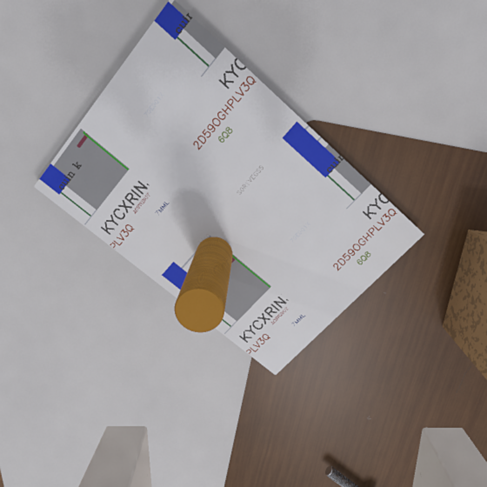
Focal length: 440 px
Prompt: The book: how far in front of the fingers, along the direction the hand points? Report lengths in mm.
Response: Estimated 190 mm.

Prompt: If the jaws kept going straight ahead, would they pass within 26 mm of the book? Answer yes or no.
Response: no

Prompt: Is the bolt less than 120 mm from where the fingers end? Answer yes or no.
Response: no

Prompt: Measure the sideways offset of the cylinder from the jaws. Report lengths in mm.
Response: I'd say 28 mm to the left.

